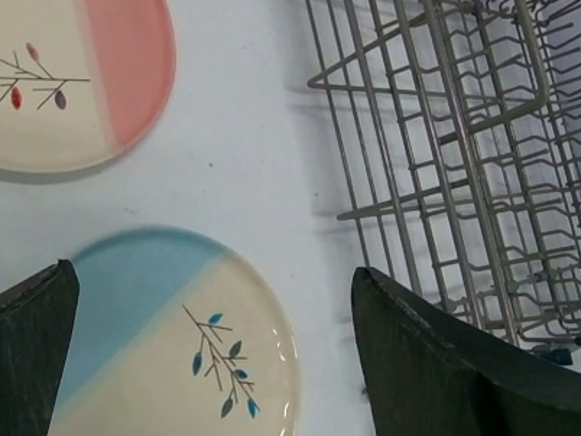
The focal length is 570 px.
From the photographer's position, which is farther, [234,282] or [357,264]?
[357,264]

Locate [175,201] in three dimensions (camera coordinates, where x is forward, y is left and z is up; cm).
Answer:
(38.5, 8.0, 1.1)

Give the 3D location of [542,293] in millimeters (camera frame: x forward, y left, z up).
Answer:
(623, -264, -80)

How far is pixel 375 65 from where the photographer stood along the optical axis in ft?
1.86

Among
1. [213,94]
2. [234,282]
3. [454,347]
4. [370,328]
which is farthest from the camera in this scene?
[213,94]

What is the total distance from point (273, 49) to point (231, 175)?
0.421 ft

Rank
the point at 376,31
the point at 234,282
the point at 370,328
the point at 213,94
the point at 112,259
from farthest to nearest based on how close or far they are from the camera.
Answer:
the point at 376,31
the point at 213,94
the point at 234,282
the point at 112,259
the point at 370,328

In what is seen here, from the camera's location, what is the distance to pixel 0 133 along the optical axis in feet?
1.01

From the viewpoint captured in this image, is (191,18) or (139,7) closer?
(139,7)

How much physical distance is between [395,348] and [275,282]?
318mm

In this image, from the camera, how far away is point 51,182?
0.33 m

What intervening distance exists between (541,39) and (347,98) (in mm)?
360

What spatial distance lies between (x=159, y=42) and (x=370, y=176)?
22.5 centimetres

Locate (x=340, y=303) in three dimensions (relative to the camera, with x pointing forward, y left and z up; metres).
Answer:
(0.469, -0.040, -0.070)

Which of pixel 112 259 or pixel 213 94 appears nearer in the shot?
pixel 112 259

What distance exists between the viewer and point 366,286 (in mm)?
139

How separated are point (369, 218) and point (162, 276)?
0.22 meters

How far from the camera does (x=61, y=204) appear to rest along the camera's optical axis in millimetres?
332

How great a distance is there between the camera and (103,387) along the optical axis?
32.0cm

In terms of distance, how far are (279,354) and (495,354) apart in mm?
329

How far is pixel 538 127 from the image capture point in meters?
0.71

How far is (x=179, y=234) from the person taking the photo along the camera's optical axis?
374 mm

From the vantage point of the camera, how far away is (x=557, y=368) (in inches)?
3.37
